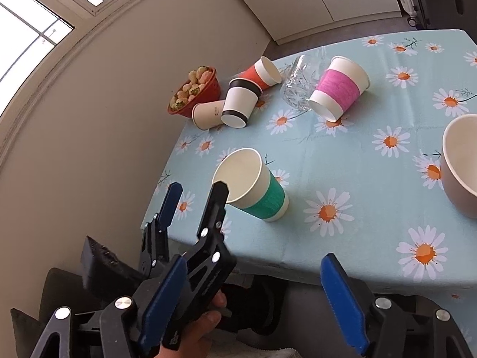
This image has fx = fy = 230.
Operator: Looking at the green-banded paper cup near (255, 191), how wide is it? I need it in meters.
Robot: The span of the green-banded paper cup near (255, 191) from edge to edge is 0.059 m.
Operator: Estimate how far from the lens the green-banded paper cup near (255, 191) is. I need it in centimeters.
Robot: From the lens, the green-banded paper cup near (255, 191) is about 25.7 cm away.
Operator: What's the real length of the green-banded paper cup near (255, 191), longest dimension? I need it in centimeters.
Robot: The real-world length of the green-banded paper cup near (255, 191) comes to approximately 11.0 cm.
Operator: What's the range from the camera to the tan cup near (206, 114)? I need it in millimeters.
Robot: From the viewpoint of this photo, the tan cup near (206, 114) is 492 mm away.
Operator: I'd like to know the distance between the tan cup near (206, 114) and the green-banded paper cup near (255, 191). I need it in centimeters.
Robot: The tan cup near (206, 114) and the green-banded paper cup near (255, 191) sit about 32.1 cm from each other.
